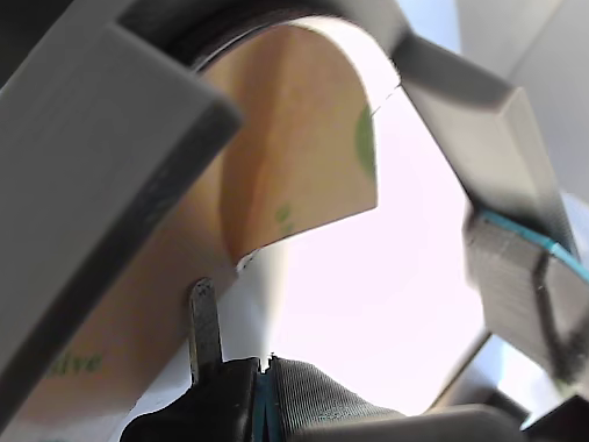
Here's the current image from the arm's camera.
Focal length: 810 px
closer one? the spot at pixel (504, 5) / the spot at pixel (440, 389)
That's the spot at pixel (440, 389).
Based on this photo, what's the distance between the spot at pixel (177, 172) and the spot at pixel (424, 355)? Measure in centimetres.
The distance is about 11.6 cm.
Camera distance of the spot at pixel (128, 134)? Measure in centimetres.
The camera is 7.7 cm from the spot at pixel (128, 134).
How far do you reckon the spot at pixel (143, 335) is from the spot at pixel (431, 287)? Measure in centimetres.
About 7.3 cm apart.
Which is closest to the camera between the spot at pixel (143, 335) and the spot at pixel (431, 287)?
The spot at pixel (143, 335).
